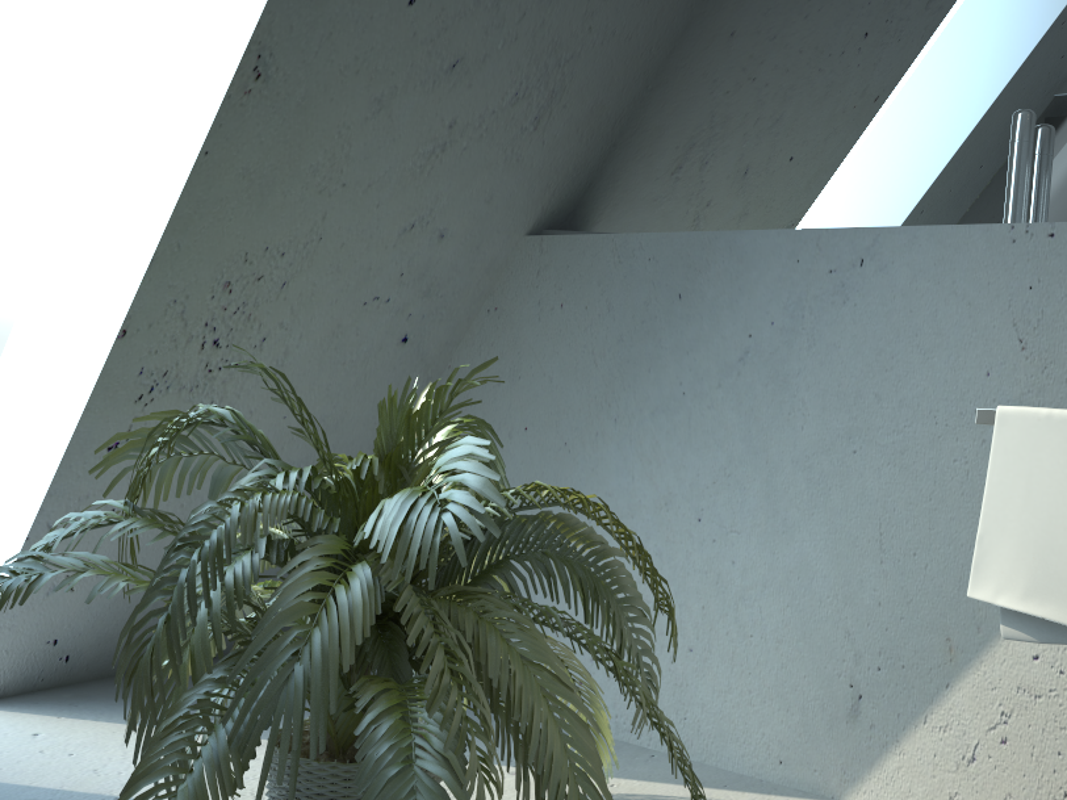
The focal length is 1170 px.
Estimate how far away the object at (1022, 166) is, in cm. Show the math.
Edges: (1025, 108), (1016, 223)
True size ≈ 22.7 cm
Size in the image = √((1025 - 1016)² + (223 - 108)²) = 115 px
Distance from the camera = focal length × true size / size in the image = 1170 × 22.7 / 115 = 230.9 cm
